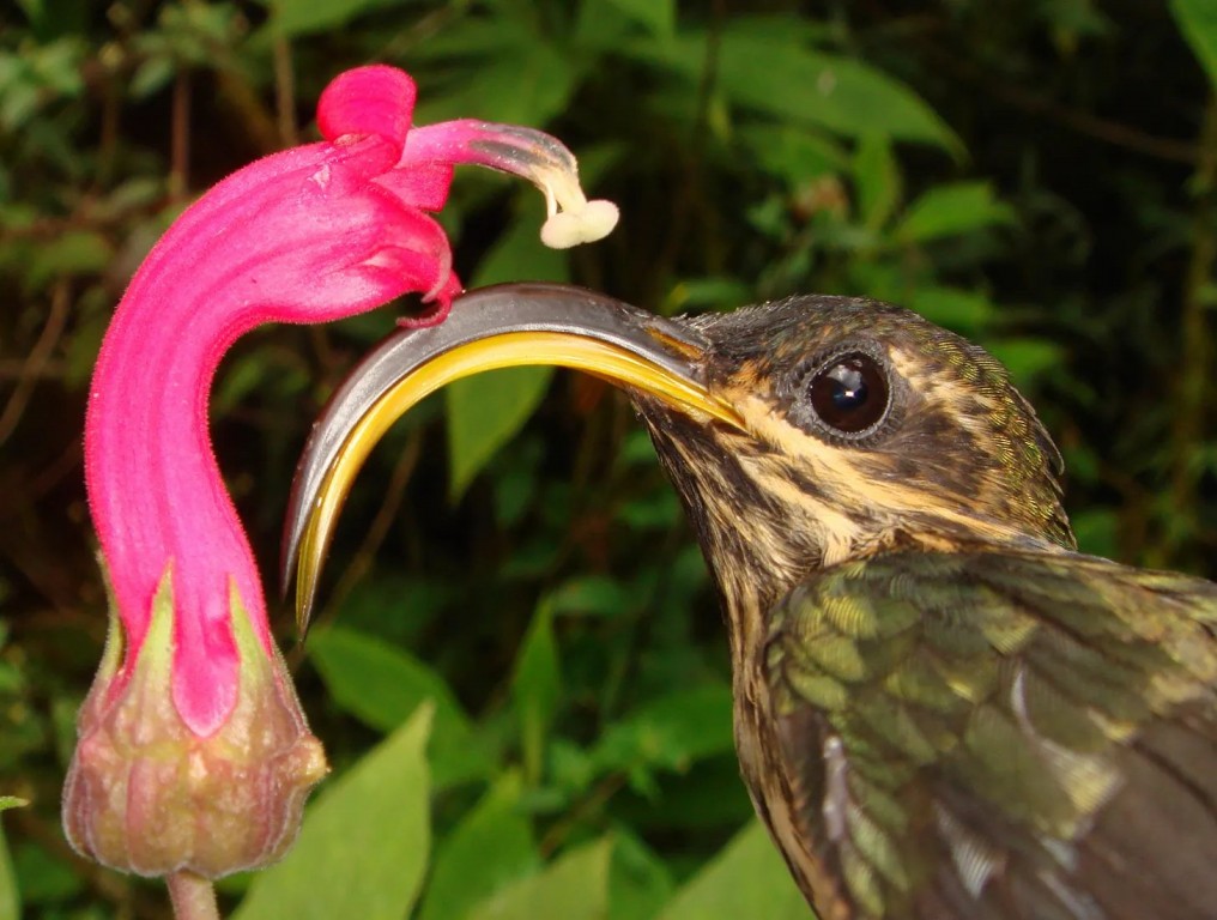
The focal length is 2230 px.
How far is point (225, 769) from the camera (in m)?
0.126
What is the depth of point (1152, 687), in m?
0.151
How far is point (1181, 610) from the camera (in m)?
0.158
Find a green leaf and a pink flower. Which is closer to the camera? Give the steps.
Green leaf: pixel (804, 82), depth ~ 25.7 cm
Pink flower: pixel (174, 506), depth ~ 12.8 cm
Comparison: 12.8 < 25.7
Answer: pink flower
